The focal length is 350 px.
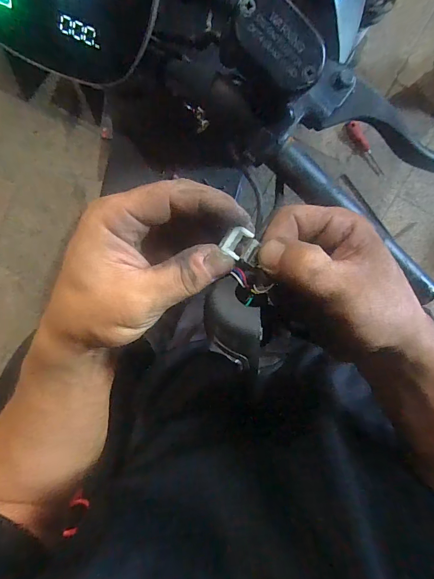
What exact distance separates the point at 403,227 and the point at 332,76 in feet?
3.44

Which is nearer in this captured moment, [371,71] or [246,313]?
[246,313]

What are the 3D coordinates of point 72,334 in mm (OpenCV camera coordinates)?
(-81, 25, 195)

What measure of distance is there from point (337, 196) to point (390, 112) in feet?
0.20

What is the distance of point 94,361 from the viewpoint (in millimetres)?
227

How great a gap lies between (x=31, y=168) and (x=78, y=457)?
123.2cm

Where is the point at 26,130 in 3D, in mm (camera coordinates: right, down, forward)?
(-643, -537, 1168)

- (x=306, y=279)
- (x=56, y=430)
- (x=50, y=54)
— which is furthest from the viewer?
(x=50, y=54)

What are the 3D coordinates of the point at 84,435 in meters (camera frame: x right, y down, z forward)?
(-0.102, 0.112, 0.267)

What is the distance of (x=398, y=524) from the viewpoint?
0.20 metres

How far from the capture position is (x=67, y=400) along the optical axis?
0.781 ft

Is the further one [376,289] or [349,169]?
[349,169]

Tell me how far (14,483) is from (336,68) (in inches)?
14.17

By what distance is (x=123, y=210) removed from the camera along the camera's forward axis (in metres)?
0.18

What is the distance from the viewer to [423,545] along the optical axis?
0.18 meters

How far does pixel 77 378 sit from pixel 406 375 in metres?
0.21

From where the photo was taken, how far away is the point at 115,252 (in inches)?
7.19

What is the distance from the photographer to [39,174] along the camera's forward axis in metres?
1.23

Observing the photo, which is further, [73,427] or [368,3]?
[368,3]

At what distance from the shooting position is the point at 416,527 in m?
0.19

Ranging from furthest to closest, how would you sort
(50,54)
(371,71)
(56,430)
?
1. (371,71)
2. (50,54)
3. (56,430)

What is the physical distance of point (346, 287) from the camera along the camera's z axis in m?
0.17

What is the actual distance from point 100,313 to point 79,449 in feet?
0.49
